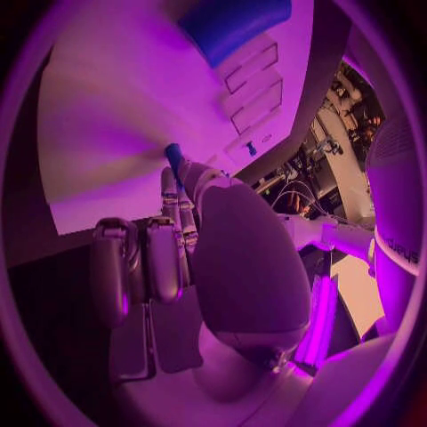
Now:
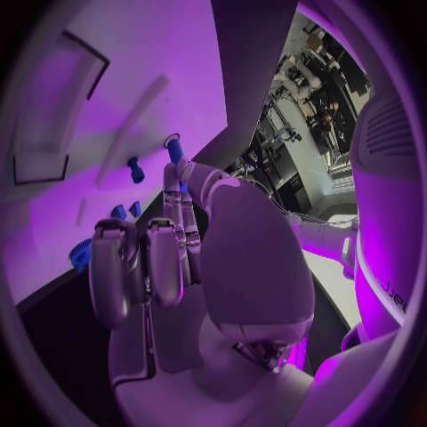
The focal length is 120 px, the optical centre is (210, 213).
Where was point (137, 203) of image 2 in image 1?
[228, 174]
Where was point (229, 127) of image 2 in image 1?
[289, 136]
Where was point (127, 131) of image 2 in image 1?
[257, 125]
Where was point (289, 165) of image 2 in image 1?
[329, 177]
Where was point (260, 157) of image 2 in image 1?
[304, 163]
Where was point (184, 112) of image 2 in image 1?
[277, 123]
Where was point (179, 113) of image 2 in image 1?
[275, 123]
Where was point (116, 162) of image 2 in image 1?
[243, 139]
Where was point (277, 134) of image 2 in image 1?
[319, 145]
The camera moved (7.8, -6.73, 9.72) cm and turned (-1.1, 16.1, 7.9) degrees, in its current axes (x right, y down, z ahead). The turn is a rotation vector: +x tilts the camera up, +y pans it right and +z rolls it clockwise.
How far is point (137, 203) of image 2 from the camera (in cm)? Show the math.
Same point in image 1: (228, 174)
Lens distortion: too large to triangulate
Estimated depth: about 18.2 cm
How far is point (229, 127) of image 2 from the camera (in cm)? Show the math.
Same point in image 1: (289, 136)
Lens distortion: too large to triangulate
Estimated depth: about 22.1 cm
